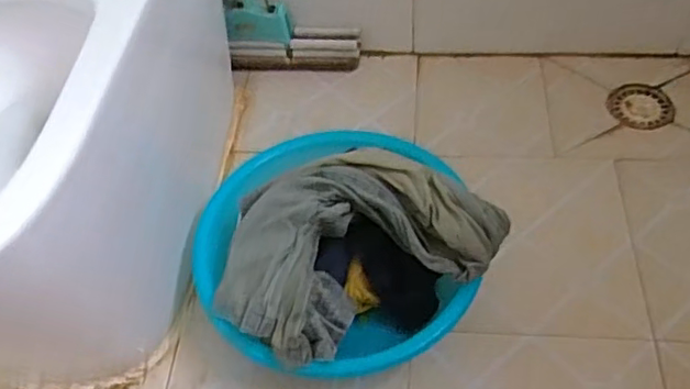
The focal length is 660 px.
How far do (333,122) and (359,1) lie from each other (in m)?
0.212

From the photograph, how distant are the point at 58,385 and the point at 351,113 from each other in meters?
0.607

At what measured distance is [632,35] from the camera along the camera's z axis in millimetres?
1120

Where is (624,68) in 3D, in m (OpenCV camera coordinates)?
(0.498, -0.224, 1.169)

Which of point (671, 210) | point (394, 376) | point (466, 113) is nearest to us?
point (394, 376)

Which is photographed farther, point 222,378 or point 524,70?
point 524,70

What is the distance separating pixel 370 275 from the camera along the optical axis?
0.831 m

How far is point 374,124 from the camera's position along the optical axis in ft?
3.623

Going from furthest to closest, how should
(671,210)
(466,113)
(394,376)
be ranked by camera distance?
(466,113) > (671,210) > (394,376)

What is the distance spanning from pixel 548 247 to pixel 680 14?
0.505 meters

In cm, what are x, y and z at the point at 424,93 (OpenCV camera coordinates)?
(13.7, -17.2, 112.6)

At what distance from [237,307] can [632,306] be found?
20.12 inches

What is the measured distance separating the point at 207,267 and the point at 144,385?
0.605 feet

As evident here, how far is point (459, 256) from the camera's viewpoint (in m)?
0.728

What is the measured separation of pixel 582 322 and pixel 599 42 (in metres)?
0.528

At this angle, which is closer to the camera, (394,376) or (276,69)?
(394,376)

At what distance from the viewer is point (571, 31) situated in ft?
3.640

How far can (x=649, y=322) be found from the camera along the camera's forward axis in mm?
837

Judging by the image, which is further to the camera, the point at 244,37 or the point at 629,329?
the point at 244,37

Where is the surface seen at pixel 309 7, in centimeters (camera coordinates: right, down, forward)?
(-6.2, -32.3, 113.1)

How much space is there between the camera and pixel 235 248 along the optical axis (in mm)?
750

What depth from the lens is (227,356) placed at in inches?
32.99

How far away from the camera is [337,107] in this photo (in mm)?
1135
